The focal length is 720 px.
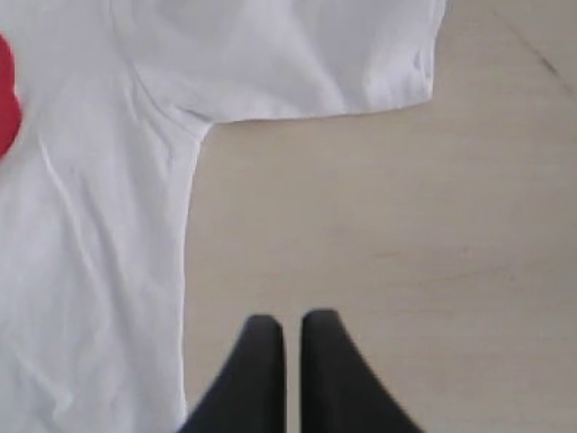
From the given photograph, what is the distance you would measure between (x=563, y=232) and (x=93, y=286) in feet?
0.567

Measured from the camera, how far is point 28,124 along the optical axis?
0.962 ft

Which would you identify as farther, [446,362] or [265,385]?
[446,362]

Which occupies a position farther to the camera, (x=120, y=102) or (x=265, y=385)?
(x=120, y=102)

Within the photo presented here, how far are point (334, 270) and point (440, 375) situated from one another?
5.1cm

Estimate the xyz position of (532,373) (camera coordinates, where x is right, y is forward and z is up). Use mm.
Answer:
(81, 244, -52)

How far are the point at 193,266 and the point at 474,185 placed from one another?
0.356ft

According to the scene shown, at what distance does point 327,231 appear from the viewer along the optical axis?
0.268 meters

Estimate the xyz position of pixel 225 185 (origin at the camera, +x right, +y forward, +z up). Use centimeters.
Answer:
(-2.5, 27.9, 1.2)

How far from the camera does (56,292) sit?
0.280m

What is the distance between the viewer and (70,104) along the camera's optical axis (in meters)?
0.292

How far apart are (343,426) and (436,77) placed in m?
0.208

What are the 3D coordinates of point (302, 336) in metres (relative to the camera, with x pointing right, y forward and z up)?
(0.002, 0.107, -0.018)

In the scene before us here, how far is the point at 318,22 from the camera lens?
0.282 m

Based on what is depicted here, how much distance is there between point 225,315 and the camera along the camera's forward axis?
268 mm

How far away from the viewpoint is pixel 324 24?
0.281 metres

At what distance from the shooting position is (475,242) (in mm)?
257

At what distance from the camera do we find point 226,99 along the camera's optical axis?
0.928 ft

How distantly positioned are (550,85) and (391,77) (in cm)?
5.8

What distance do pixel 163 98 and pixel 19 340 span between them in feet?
0.355
